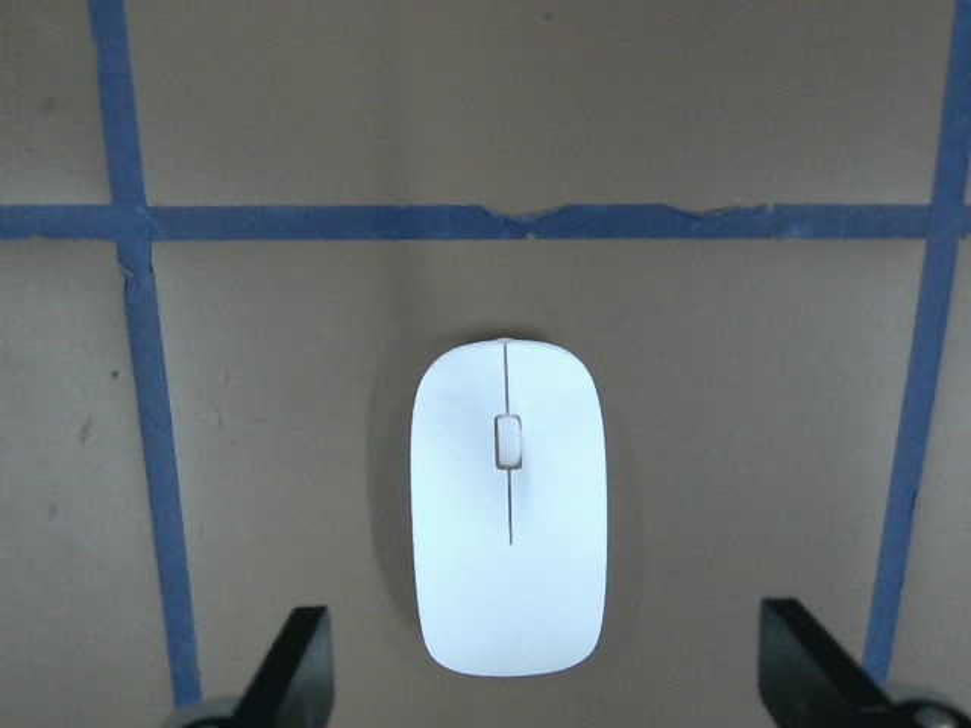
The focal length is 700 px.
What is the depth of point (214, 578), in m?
0.235
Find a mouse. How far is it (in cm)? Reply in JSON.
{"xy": [507, 417], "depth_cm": 20.1}
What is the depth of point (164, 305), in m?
0.212
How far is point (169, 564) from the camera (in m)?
0.233
